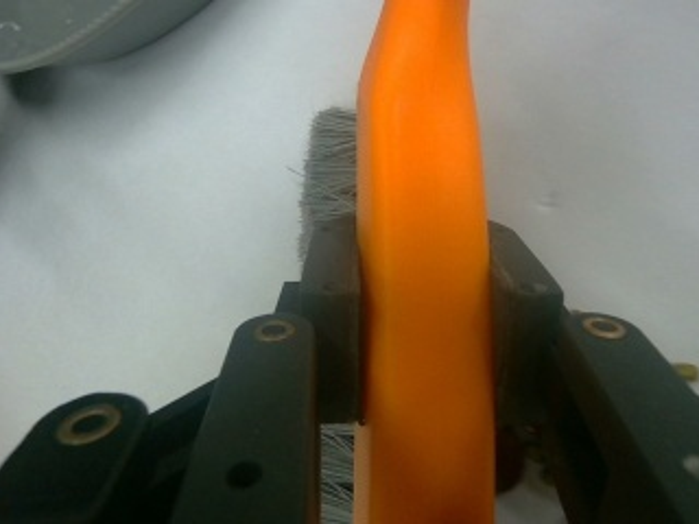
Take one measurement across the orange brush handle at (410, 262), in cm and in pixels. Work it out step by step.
True span ≈ 2.1 cm
Opposite edges: (363, 262), (488, 262)
Span in pixels = 488 - 363 = 125 px
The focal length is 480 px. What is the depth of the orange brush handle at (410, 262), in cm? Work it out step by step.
Distance = focal length · true span / span in pixels = 480 · 2.1 / 125 = 8.1 cm
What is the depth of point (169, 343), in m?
0.16
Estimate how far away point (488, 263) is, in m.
0.08
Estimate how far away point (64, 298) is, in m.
0.18
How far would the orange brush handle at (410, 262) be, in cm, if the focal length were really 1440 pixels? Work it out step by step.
Distance = focal length · true span / span in pixels = 1440 · 2.1 / 125 = 24.2 cm
